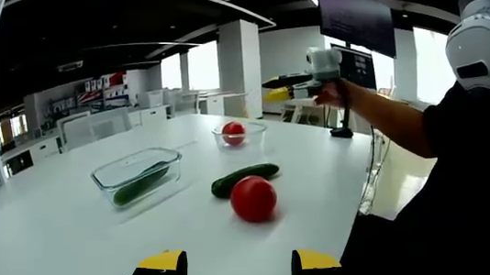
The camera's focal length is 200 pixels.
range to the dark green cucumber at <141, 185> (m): 0.33
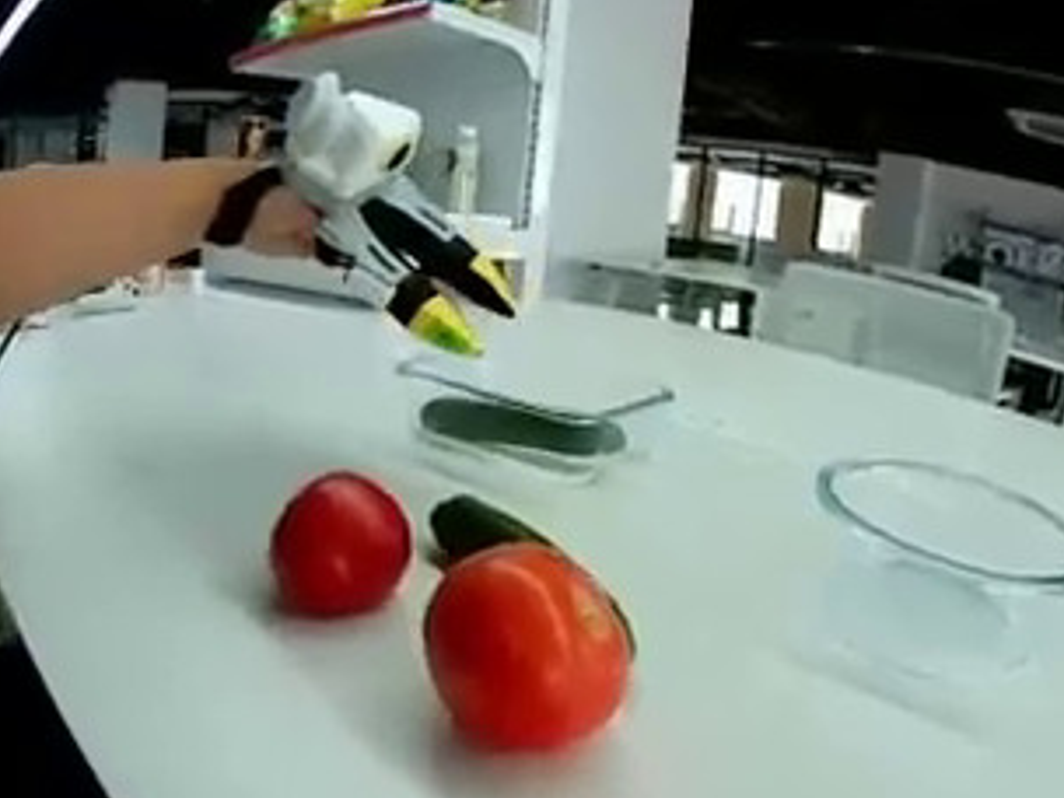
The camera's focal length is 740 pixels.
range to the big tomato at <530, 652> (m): 0.24
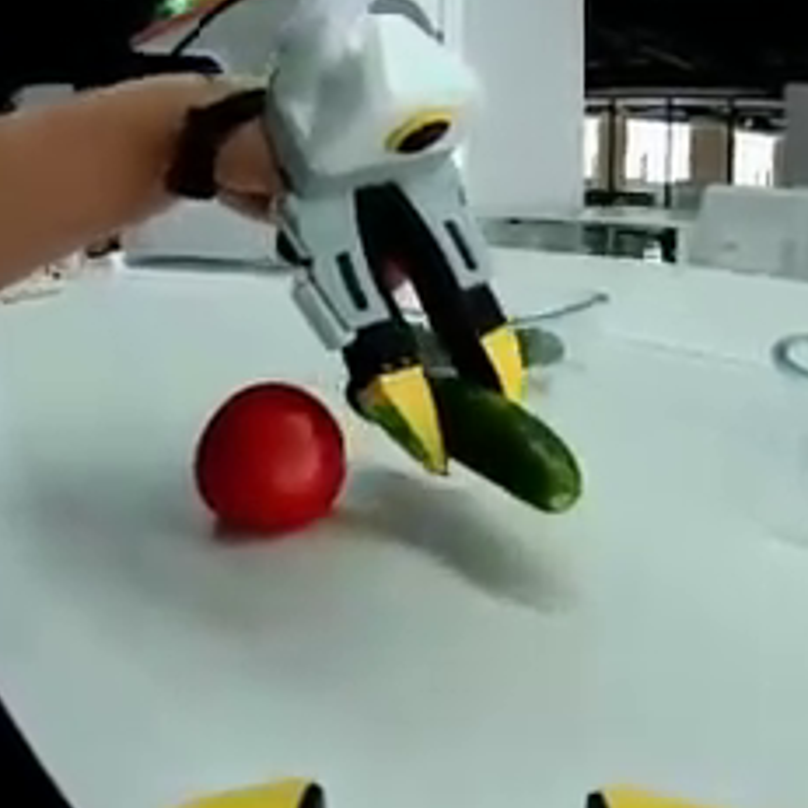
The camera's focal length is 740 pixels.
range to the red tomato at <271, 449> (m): 0.31
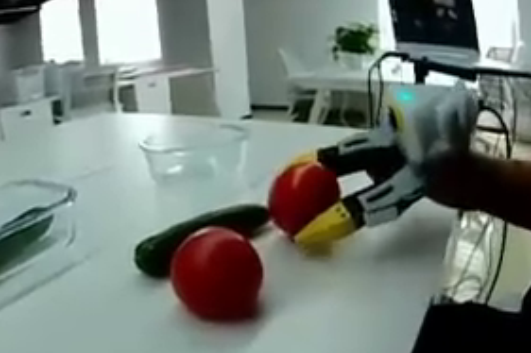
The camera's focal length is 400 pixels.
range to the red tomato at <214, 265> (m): 0.28
